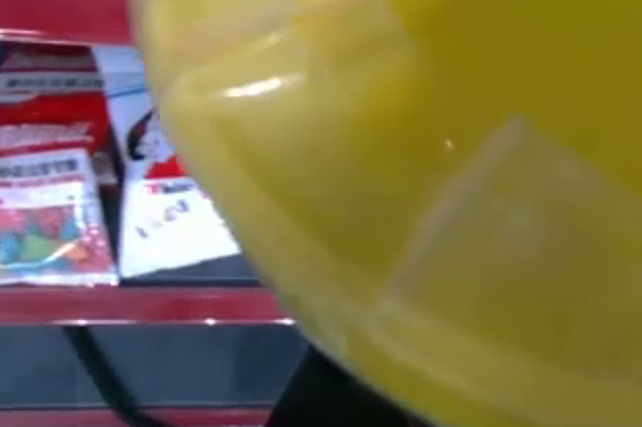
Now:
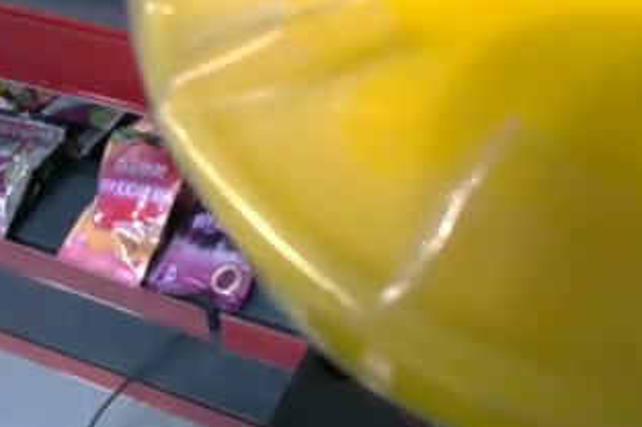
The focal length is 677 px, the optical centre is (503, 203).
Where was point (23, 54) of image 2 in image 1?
out of view
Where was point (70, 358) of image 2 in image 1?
out of view
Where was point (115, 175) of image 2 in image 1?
out of view
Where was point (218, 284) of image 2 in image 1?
out of view
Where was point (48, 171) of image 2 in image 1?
out of view
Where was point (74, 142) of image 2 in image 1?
out of view
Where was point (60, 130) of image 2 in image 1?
out of view
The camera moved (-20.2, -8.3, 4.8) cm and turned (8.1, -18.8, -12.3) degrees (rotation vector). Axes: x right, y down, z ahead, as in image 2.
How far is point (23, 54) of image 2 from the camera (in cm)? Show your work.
Same point in image 1: out of view, so can't triangulate
Estimated depth ~ 33.4 cm
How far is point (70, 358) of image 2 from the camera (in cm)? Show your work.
Same point in image 1: out of view, so can't triangulate
Estimated depth ~ 107.4 cm
